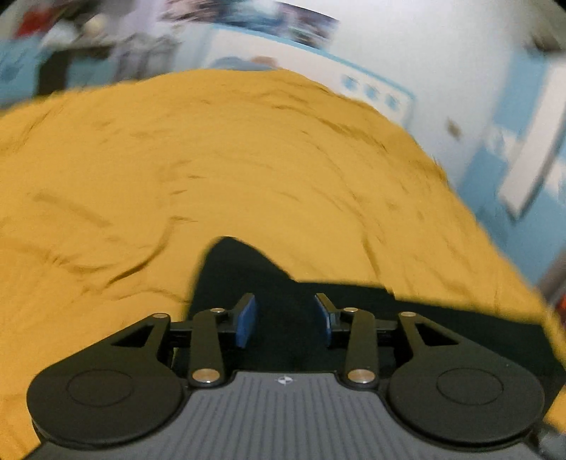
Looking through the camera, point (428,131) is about 174.1 centimeters away.
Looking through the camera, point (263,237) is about 31.9 centimeters away.
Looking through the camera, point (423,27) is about 127.1 centimeters away.
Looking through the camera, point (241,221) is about 33.1 centimeters away.
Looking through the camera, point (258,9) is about 130.4 centimeters away.
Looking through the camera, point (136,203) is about 28.5 centimeters away.
